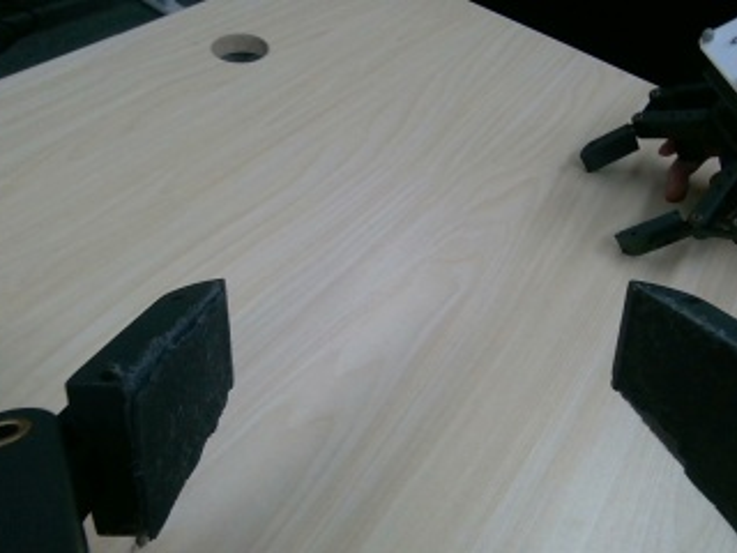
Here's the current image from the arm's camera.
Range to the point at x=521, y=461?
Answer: 249 millimetres
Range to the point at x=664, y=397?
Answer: 83 millimetres
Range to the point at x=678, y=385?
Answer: 79 millimetres
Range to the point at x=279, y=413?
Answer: 251 millimetres
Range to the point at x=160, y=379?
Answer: 70 millimetres
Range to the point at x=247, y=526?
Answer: 220 millimetres
